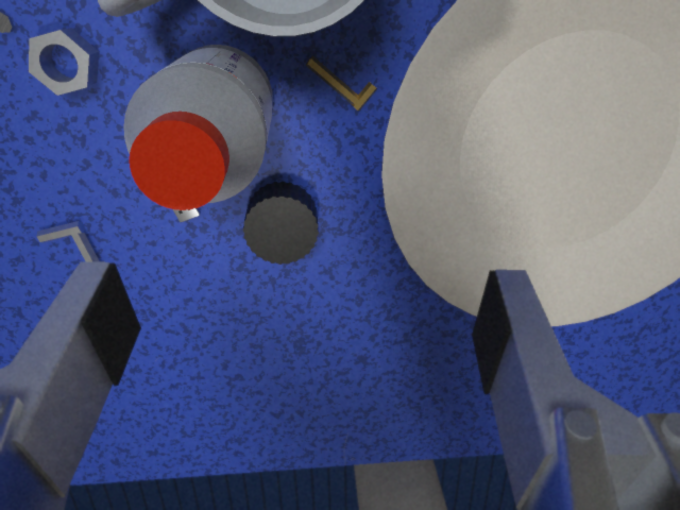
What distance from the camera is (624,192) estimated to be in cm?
29.9

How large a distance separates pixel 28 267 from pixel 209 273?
4.07 inches

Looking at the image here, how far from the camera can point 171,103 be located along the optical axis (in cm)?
17.4

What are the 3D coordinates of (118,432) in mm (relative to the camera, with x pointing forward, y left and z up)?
(363, 156, -126)

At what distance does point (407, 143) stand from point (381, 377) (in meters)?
0.170

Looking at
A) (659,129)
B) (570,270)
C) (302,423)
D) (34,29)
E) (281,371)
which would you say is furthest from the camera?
(302,423)

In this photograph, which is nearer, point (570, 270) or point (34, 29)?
point (34, 29)

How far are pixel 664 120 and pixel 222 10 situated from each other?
0.798 feet

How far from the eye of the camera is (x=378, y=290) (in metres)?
0.323

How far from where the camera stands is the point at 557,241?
31.2 cm

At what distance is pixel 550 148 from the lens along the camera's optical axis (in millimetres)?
283

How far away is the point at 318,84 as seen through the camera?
10.34 inches

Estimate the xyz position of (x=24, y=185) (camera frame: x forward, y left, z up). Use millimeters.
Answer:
(276, 169, 37)

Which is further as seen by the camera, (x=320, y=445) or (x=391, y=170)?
(x=320, y=445)

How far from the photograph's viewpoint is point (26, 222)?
0.285m

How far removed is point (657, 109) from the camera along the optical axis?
0.278 m

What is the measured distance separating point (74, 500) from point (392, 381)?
5.812 feet
